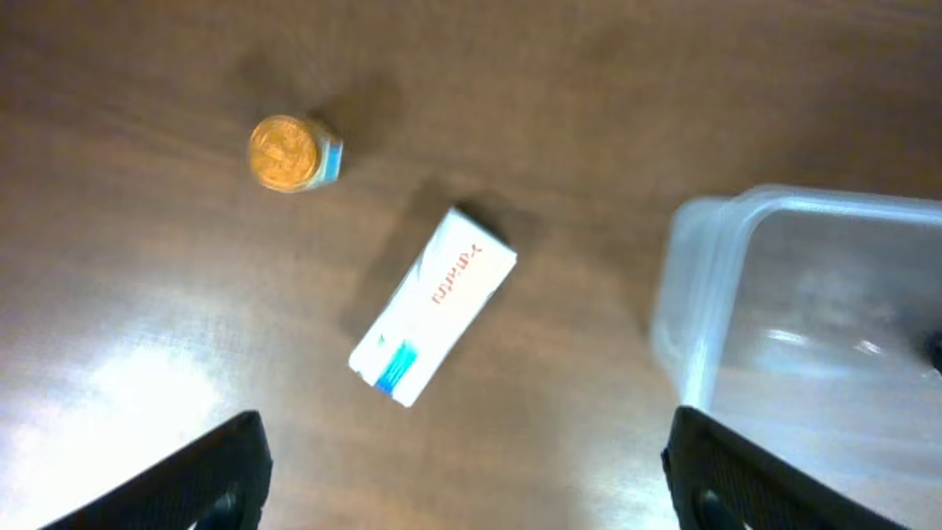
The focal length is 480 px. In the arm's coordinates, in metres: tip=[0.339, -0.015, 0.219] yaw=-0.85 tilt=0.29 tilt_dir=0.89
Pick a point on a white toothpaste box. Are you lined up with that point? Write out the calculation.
White toothpaste box: pixel (465, 262)
Going straight down, the gripper lands at: (487, 266)
Offset right in the picture ~ -0.012 m
Offset up in the picture ~ 0.003 m
Picture right, in the arm's axes = (cos(yaw), sin(yaw)) = (cos(-0.85), sin(-0.85)) = (0.660, -0.751)
Picture up, in the arm's axes = (-sin(yaw), cos(yaw)) = (0.751, 0.660)
Move = offset right * picture right + offset up * picture up = -0.012 * (0.660, -0.751) + 0.003 * (0.751, 0.660) = (-0.006, 0.011) m
New position = tip + move = (0.339, -0.015) + (-0.006, 0.011) = (0.333, -0.004) m
Distance to move = sqrt((-0.006)**2 + 0.011**2) = 0.013 m
Lined up (within 0.02 m)? 0.013 < 0.02, so yes
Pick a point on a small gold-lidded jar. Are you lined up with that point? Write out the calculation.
Small gold-lidded jar: pixel (296, 149)
Going straight down, the gripper lands at: (487, 266)
Offset right in the picture ~ -0.105 m
Offset up in the picture ~ 0.068 m
Picture right, in the arm's axes = (cos(yaw), sin(yaw)) = (cos(-0.85), sin(-0.85)) = (0.660, -0.751)
Picture up, in the arm's axes = (-sin(yaw), cos(yaw)) = (0.751, 0.660)
Move = offset right * picture right + offset up * picture up = -0.105 * (0.660, -0.751) + 0.068 * (0.751, 0.660) = (-0.018, 0.124) m
New position = tip + move = (0.339, -0.015) + (-0.018, 0.124) = (0.321, 0.109) m
Distance to move = sqrt((-0.018)**2 + 0.124**2) = 0.125 m
Lined up (within 0.02 m)? 0.125 >= 0.02, so no
